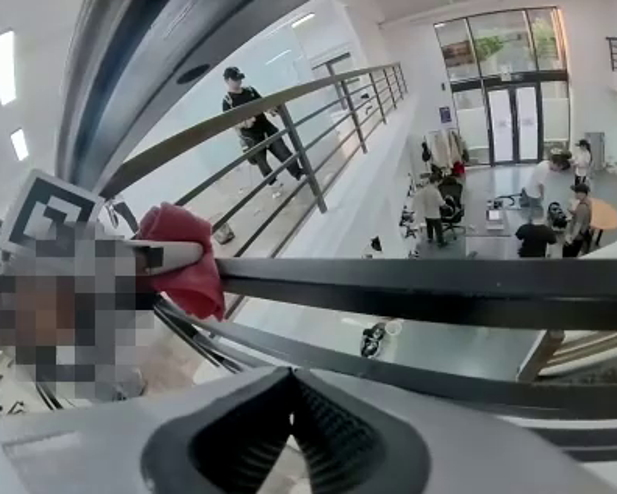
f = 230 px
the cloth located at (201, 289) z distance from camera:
10 in
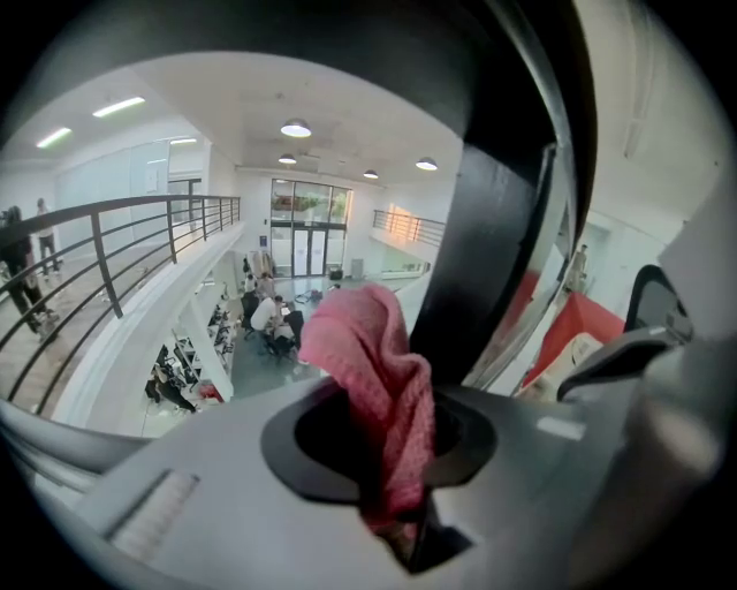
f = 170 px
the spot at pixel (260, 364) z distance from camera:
137 in
